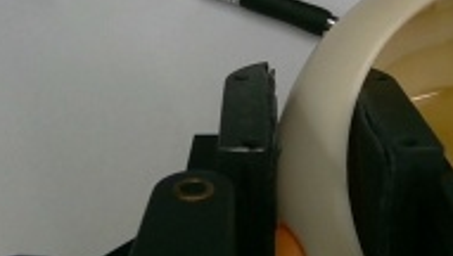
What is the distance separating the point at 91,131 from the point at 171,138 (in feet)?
0.105

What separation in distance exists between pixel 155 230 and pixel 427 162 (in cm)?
3.8

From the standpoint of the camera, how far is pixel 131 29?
0.725 ft

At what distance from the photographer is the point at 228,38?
21.7 centimetres

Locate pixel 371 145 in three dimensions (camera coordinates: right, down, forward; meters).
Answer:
(0.022, 0.003, 0.077)

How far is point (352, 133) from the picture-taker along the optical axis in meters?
0.085

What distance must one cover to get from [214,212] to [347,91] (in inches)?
1.32

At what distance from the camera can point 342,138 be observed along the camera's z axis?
0.273 feet

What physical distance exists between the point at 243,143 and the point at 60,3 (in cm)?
17.8

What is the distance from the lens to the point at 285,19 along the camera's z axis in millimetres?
210

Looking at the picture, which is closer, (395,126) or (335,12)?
(395,126)

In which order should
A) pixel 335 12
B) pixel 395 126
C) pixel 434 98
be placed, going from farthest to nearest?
pixel 335 12
pixel 434 98
pixel 395 126

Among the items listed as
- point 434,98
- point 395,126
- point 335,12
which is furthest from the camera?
point 335,12

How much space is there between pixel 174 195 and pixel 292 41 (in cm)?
15.6

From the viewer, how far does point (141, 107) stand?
0.209 m

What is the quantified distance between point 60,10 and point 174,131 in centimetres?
7.7

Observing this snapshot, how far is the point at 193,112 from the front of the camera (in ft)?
0.680

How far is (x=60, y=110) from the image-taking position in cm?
21.1

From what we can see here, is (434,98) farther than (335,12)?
No

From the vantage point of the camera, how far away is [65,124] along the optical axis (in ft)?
0.686

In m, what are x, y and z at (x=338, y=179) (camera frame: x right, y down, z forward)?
(0.018, 0.008, 0.081)

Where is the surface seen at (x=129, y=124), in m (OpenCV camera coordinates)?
(-0.038, -0.002, 0.207)
